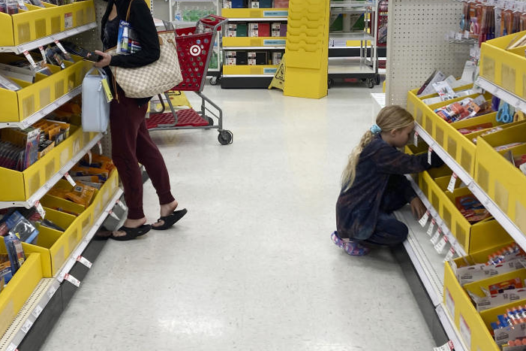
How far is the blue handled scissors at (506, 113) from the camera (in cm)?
280.5
